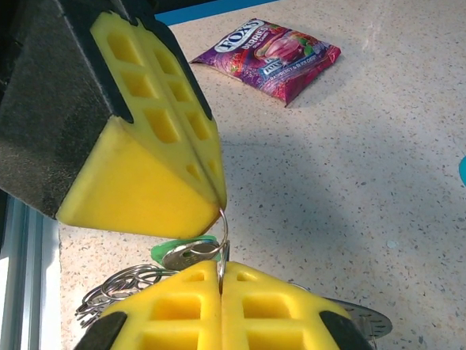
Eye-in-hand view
Input: How far must the jaws travel forward to reach the level of the candy bag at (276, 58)? Use a full sentence.
Output: Measured along the approach axis, the fingertips are short of the candy bag by 0.343 m.
Input: Would you say the candy bag is left or right of the gripper? Use a full sentence.
Output: To bring the tool in line with the candy bag, nudge it right.
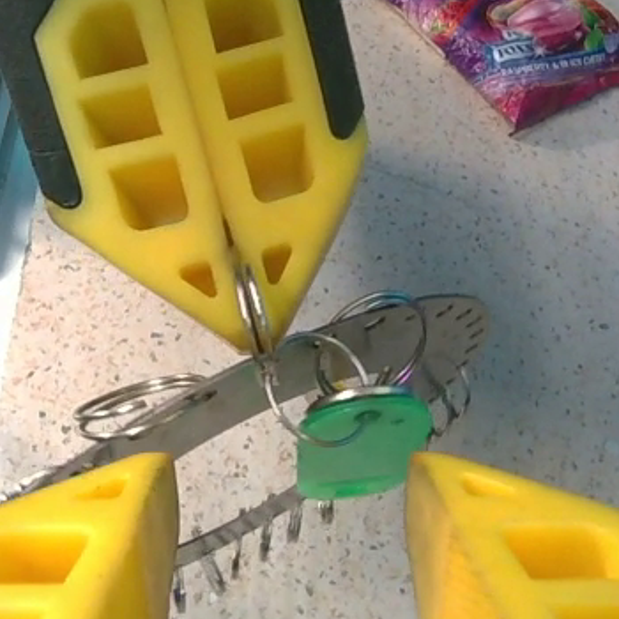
Input: How far must the jaws travel forward to reach the level of the candy bag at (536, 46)? Use a full sentence.
Output: Measured along the approach axis, the fingertips are short of the candy bag by 0.370 m.
Input: Would you say the candy bag is left or right of the gripper? Use a full sentence.
Output: To bring the tool in line with the candy bag, nudge it right.
